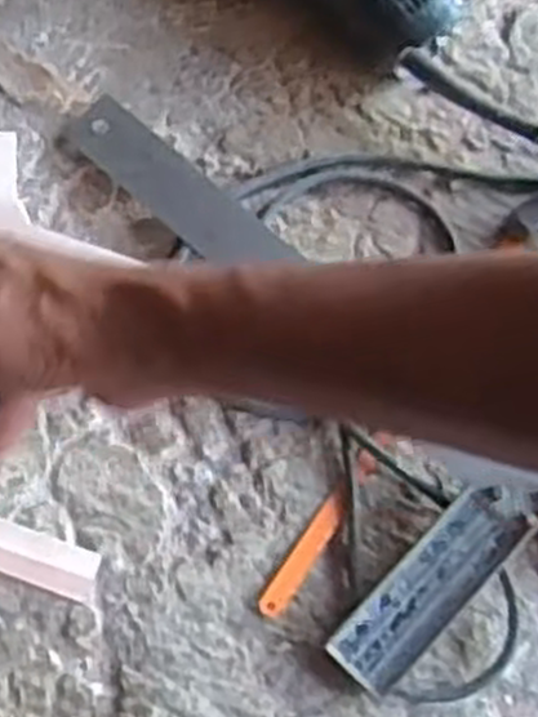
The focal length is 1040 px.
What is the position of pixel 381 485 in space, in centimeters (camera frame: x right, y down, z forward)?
(6.1, 7.1, 60.0)

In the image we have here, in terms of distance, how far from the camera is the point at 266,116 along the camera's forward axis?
0.660m

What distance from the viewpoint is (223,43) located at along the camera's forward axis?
0.670 meters

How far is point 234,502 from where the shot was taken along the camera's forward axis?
1.914 feet

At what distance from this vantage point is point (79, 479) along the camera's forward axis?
0.570 m

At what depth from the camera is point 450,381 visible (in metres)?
0.322

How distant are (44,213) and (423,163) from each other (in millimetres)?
239

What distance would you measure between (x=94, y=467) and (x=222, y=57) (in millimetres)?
280

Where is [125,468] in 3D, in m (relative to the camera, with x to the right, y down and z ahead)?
(-0.081, 0.062, 0.577)

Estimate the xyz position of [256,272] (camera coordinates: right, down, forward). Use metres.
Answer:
(-0.005, -0.029, 0.346)

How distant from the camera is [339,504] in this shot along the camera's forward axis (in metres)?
0.587

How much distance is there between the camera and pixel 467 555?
0.573 m

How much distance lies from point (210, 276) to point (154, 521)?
0.836 ft

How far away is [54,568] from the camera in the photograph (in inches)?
20.83

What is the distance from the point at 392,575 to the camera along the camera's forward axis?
572 millimetres

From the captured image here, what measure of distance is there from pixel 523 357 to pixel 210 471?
304 mm
